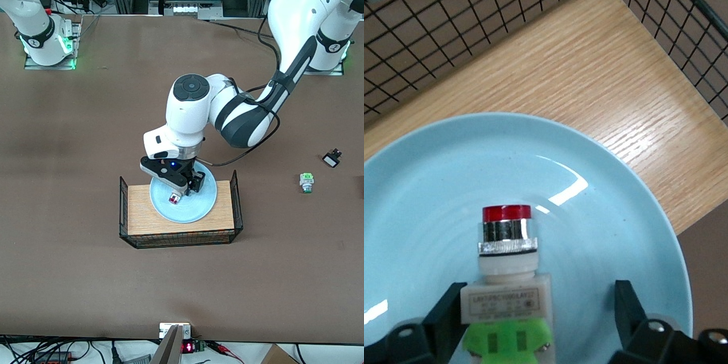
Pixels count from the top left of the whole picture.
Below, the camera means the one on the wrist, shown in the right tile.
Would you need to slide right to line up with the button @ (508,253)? No.
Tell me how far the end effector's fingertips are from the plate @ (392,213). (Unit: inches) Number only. 3.5
